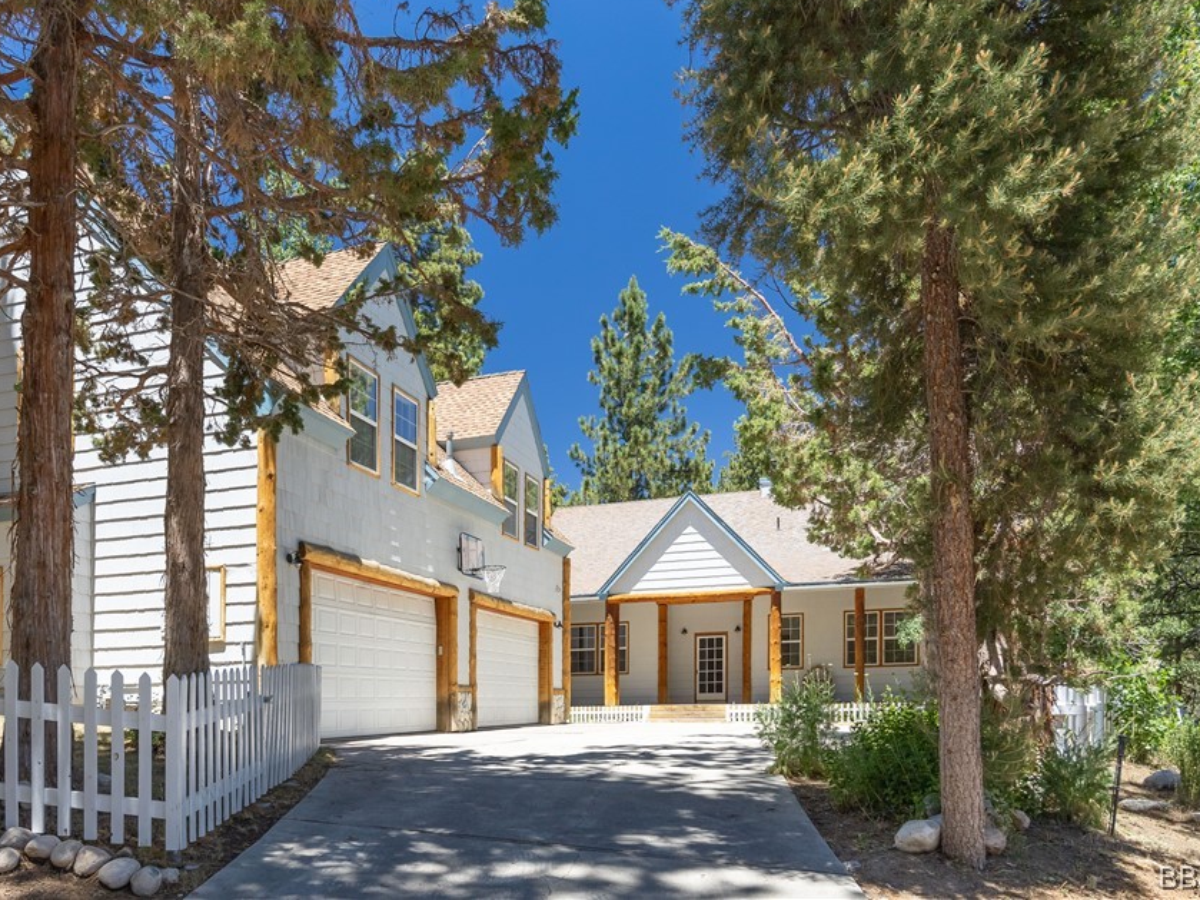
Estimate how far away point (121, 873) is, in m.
6.680
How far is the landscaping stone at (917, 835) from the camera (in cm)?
785.2
